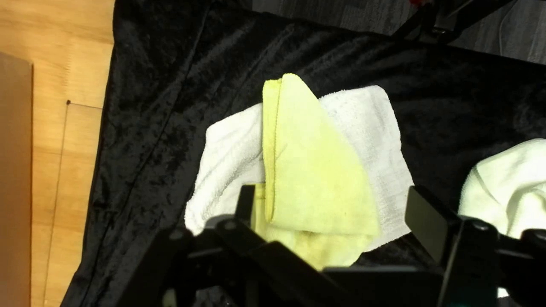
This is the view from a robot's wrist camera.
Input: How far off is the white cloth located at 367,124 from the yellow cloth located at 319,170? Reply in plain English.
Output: Around 8.8 cm.
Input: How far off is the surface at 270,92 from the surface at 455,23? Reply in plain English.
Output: Around 23.2 cm.
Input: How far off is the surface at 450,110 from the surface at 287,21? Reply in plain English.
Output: Around 21.8 cm.
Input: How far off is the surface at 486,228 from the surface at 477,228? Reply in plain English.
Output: Around 0.3 cm.
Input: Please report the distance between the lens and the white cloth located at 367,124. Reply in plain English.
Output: 35.9 cm from the camera.
